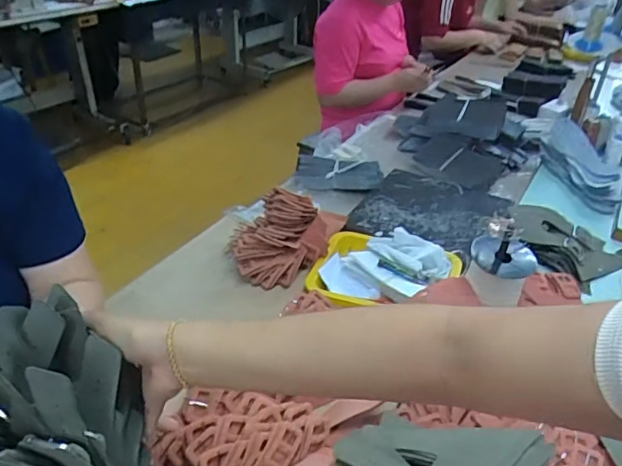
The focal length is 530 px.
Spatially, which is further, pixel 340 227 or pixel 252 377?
pixel 340 227

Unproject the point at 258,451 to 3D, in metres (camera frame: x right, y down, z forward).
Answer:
(-0.057, 0.241, 0.592)

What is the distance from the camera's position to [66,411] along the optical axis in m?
0.416

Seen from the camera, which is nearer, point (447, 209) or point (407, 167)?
point (447, 209)

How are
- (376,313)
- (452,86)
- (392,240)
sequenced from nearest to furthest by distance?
(376,313) < (392,240) < (452,86)

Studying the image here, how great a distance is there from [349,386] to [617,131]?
130.4 centimetres

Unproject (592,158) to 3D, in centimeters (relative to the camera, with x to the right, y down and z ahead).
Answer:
(71.4, -19.0, 129.8)

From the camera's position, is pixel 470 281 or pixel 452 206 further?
pixel 452 206

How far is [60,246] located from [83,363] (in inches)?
13.62

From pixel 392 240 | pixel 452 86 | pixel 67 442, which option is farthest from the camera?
pixel 452 86

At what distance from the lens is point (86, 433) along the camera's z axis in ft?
1.422

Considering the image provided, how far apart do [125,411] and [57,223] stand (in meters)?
0.376

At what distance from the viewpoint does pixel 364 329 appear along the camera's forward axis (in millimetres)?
383

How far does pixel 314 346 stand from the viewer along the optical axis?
0.394m

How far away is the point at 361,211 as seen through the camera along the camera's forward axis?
3.752 feet

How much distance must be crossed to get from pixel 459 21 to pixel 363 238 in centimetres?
172.8

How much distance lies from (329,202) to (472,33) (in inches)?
60.66

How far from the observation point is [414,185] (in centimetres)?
122.5

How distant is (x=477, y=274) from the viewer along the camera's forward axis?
781mm

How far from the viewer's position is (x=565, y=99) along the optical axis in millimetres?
1745

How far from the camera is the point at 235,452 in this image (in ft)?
1.945

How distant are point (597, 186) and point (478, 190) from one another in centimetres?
26.5

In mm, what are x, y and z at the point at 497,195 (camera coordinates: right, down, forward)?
(441, -88, 1226)
